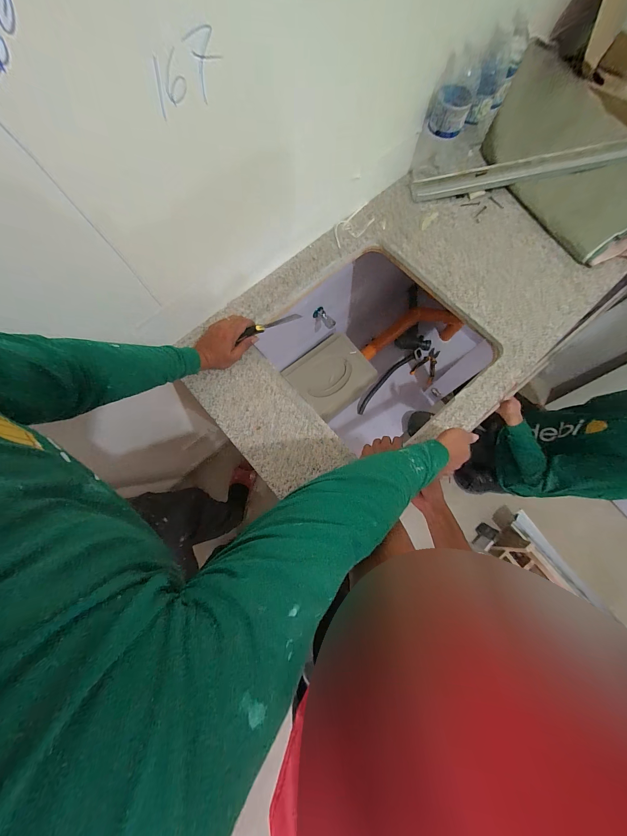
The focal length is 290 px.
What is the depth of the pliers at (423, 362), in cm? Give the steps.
Opposite edges: (437, 350), (427, 385)
Actual size parallel to the image plane ≈ 18.0 cm
Size in the image = √((437 − 427)² + (385 − 350)²) = 36 px
Depth = focal length × actual size ÷ size in the image = 290 × 18.0 ÷ 36 = 145.0 cm
